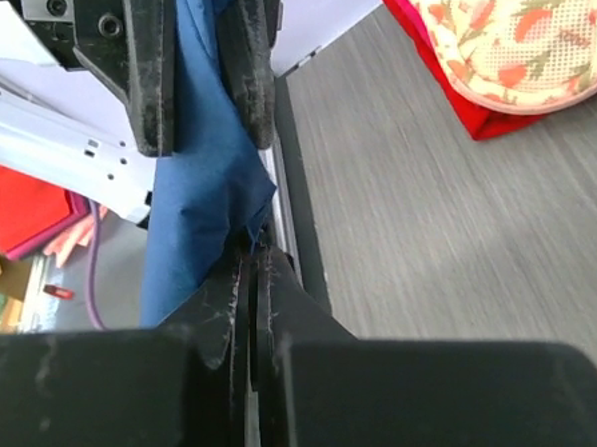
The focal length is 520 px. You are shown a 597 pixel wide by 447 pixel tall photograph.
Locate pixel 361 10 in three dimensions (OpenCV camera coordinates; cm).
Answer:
(7.9, -27.1, 65.3)

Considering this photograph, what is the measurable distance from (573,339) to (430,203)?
157 millimetres

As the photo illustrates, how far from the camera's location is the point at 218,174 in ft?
0.303

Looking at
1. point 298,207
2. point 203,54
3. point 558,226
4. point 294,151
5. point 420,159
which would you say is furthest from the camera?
point 294,151

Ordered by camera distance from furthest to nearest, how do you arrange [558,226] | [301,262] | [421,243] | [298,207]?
[298,207], [301,262], [421,243], [558,226]

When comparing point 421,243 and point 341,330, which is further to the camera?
point 421,243

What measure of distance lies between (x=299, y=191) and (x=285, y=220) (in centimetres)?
3.9

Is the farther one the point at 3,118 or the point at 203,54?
the point at 3,118

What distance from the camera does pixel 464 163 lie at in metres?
0.454

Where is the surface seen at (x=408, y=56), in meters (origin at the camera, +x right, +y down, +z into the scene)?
(0.116, -0.178, 0.555)

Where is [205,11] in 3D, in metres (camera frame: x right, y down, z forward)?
(-0.015, -0.035, 0.083)

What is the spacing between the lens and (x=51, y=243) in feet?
2.970

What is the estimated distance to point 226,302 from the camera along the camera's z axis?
0.325 ft

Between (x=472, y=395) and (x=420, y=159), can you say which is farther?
(x=420, y=159)

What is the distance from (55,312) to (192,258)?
32.39 inches

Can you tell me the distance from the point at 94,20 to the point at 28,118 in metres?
0.326

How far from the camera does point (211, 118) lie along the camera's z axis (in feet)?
0.289

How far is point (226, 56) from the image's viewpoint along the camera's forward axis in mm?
89

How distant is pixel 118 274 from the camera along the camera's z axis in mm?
753

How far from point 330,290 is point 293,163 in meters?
0.177

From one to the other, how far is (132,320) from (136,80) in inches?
25.11

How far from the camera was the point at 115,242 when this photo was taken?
80.0cm

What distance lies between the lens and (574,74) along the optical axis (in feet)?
1.221
